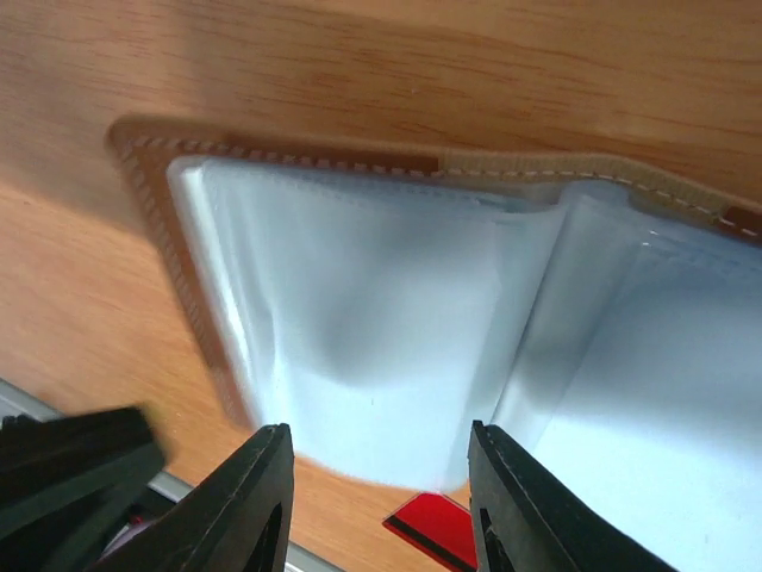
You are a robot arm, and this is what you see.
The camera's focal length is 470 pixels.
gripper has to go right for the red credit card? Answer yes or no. Yes
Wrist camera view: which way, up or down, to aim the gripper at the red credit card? Down
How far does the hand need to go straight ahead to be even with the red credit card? Approximately 50 millimeters
